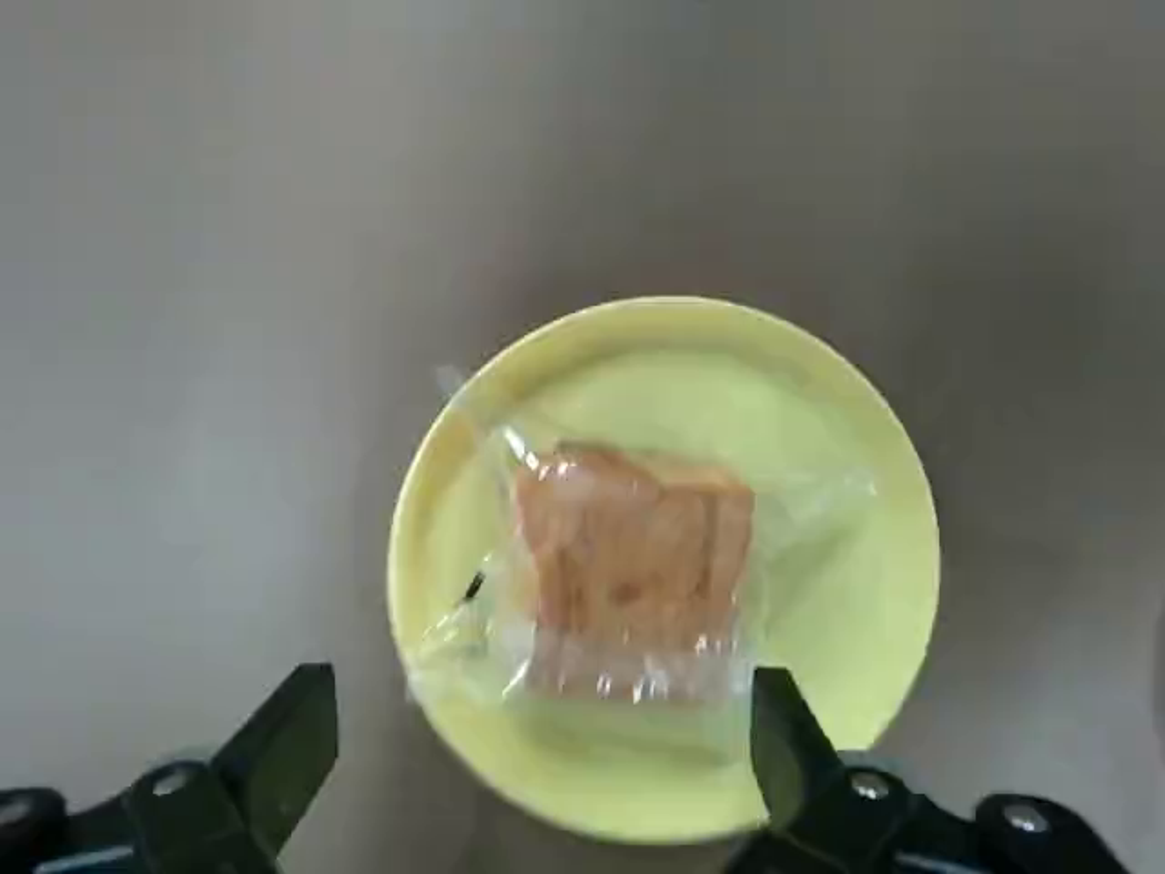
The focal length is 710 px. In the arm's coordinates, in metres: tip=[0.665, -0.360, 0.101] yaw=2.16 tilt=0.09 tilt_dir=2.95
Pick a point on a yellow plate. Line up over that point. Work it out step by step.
Yellow plate: at (718, 372)
Where the gripper would land: (549, 588)
Gap right in the picture ≈ 0.059 m
Gap up in the picture ≈ 0.071 m
Picture right, in the arm's axes = (cos(yaw), sin(yaw)) = (cos(2.16), sin(2.16)) = (-0.556, 0.831)
Picture up, in the arm's axes = (-sin(yaw), cos(yaw)) = (-0.831, -0.556)
Move = gap right × picture right + gap up × picture up = 0.059 × (-0.556, 0.831) + 0.071 × (-0.831, -0.556) = (-0.092, 0.010) m
New position = tip + move = (0.665, -0.360) + (-0.092, 0.010) = (0.573, -0.350) m
Length of the move = √((-0.092)² + 0.010²) = 0.093 m
Lined up before the move (within 0.02 m)? 0.093 ≥ 0.02, so no
